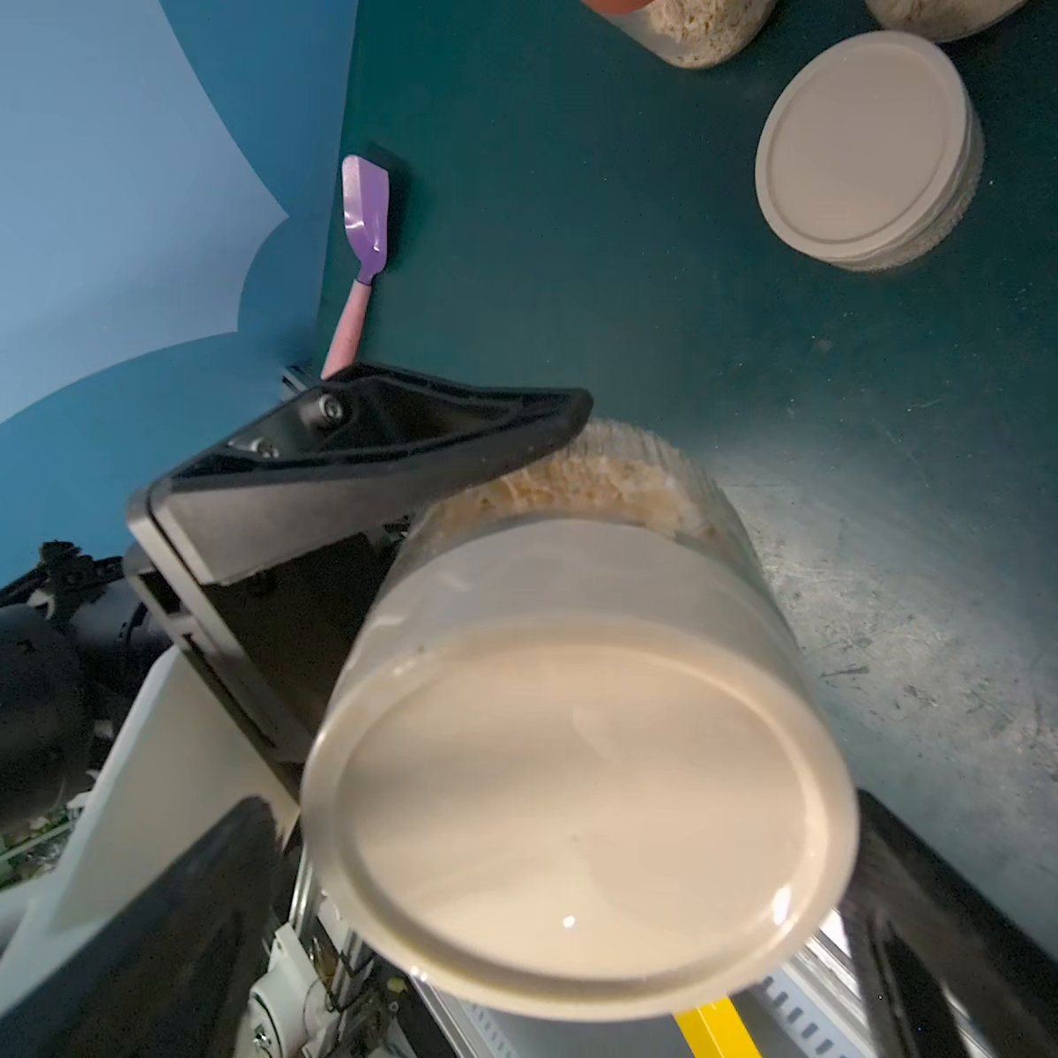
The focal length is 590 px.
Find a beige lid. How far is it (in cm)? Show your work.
Location: (581, 815)
Edges: (315, 871), (796, 645)
Size in the image = sqrt((796 - 315)^2 + (871 - 645)^2) = 531 px
Actual size ≈ 7.7 cm
Distance from the camera = focal length * actual size / size in the image = 590 * 7.7 / 531 = 8.6 cm
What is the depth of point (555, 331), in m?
0.45
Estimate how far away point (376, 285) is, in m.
0.58
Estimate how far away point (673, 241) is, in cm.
37.7
